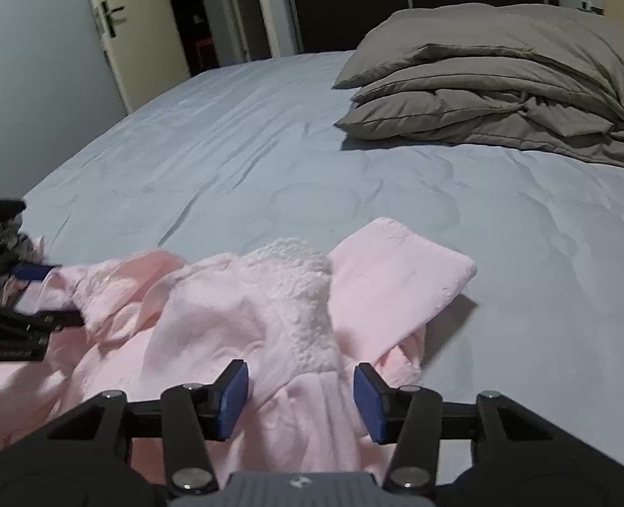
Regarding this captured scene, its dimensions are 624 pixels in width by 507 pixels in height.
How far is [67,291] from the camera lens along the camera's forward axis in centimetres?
26.6

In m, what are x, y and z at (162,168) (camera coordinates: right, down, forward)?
(-0.296, -0.175, 0.693)

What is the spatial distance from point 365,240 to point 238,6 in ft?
12.84

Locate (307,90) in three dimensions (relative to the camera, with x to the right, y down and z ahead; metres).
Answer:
(-0.010, -0.450, 0.961)

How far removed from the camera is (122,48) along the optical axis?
6.170 feet

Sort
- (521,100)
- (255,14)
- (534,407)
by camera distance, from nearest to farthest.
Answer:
(534,407)
(521,100)
(255,14)

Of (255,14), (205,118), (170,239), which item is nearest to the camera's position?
(170,239)

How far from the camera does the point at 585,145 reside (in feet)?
1.73

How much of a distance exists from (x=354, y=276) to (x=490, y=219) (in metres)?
0.23

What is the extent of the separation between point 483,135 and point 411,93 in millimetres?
143

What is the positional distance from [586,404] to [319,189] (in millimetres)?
427

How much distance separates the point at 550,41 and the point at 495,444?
0.80 metres

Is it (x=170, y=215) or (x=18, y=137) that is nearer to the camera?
(x=170, y=215)

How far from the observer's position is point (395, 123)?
58.9 cm

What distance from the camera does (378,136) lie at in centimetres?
61.0

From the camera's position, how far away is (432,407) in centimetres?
8.2

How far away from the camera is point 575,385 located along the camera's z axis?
0.24m

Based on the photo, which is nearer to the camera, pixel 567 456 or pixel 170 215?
pixel 567 456

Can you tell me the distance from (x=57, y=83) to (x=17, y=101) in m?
0.29

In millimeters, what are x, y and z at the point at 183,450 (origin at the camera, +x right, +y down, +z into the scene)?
(-24, 37, 61)

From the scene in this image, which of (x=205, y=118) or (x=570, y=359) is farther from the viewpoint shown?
(x=205, y=118)

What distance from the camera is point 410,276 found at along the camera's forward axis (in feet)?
0.99

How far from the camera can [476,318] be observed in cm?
31.8
